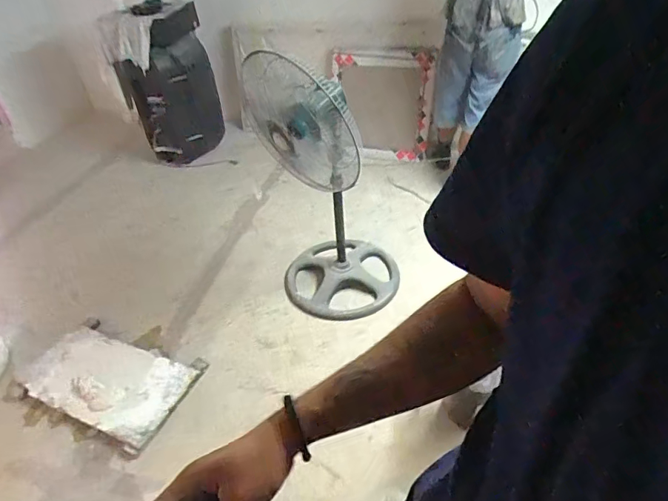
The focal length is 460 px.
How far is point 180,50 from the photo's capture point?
1999mm

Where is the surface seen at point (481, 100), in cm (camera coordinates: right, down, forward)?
(62.3, -63.2, 193.6)

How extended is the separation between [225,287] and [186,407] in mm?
658

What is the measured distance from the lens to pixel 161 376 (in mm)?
1558

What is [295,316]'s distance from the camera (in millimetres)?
1774

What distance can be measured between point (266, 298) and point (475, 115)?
3.805 feet

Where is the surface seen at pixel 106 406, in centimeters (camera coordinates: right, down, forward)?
(-72.3, 49.5, 145.9)

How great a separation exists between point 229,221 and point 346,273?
712 millimetres

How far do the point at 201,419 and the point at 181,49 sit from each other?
1.540m

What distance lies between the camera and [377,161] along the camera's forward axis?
7.945 ft

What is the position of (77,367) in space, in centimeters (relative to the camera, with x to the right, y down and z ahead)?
(-87.5, 39.8, 156.7)

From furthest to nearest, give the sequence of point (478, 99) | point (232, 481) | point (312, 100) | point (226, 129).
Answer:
point (226, 129), point (478, 99), point (312, 100), point (232, 481)

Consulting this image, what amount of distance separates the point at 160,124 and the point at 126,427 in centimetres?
160.7

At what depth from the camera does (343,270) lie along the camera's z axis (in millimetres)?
1922

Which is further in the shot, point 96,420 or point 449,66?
point 449,66

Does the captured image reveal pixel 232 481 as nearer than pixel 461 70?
Yes

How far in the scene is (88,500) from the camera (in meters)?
1.304

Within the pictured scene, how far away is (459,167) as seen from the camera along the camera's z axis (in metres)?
0.341

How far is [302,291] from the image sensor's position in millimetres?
1881

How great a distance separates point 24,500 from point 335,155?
1394mm

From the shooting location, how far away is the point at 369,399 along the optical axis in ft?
1.345

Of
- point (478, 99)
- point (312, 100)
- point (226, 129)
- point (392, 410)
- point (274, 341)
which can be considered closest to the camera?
point (392, 410)

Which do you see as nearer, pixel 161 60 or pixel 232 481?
pixel 232 481
